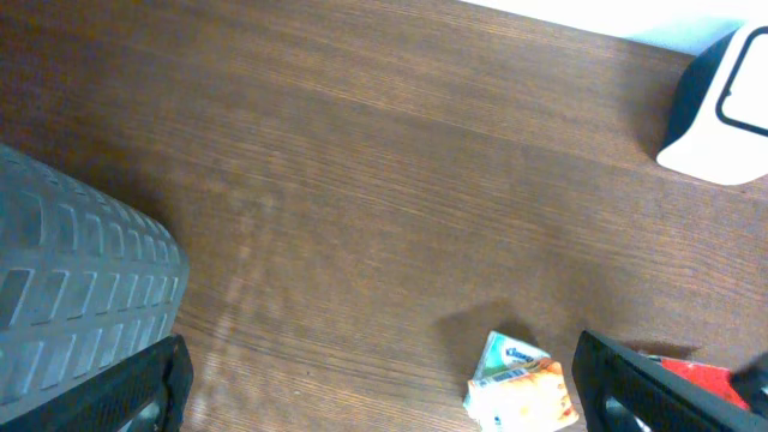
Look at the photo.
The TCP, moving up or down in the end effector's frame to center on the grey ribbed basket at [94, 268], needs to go 5.2 cm down.
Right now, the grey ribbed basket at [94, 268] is 21.1 cm from the gripper tips.
